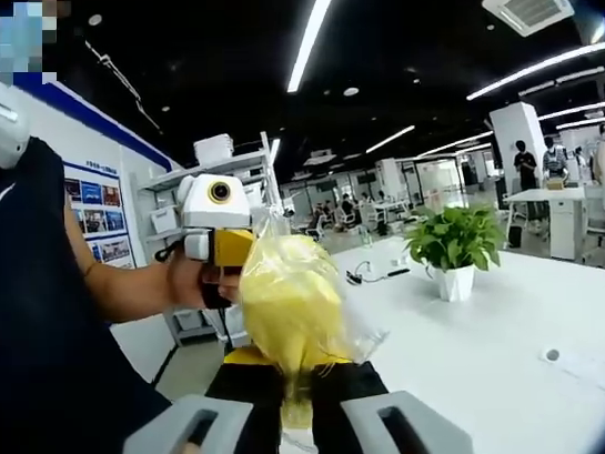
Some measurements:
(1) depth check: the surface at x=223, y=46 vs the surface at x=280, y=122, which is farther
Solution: the surface at x=280, y=122
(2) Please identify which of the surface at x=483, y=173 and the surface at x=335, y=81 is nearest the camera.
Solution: the surface at x=335, y=81
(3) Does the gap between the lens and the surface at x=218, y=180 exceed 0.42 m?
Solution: no
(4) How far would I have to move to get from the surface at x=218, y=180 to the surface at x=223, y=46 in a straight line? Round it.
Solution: 2.3 m
